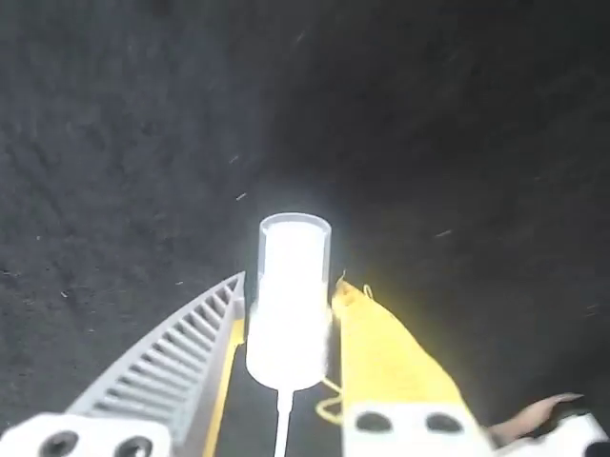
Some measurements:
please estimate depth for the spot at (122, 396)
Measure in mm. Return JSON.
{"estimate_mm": 84}
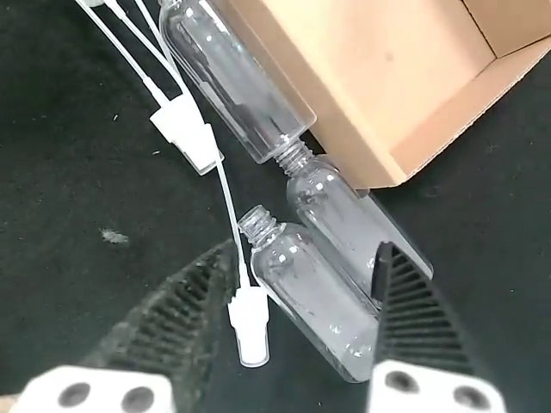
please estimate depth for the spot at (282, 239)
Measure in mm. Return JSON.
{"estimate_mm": 212}
